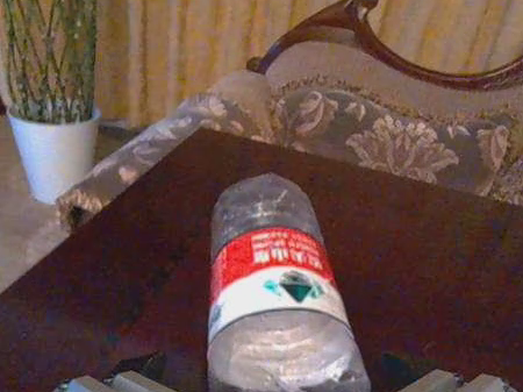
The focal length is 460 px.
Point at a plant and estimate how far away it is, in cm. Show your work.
Position in the image: (48, 2)
Edges: (7, 45), (94, 45)
Size in the image = 94 - 7 = 87 px
Real size ~ 28.6 cm
Distance from the camera = focal length * real size / size in the image = 460 * 28.6 / 87 = 151.2 cm
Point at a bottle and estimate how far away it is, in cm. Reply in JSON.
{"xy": [280, 341], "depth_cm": 18.7}
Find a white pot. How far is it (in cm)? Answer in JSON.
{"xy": [56, 151], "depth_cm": 168.0}
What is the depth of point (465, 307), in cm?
30.3
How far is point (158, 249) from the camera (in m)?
0.32
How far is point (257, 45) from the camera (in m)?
2.04
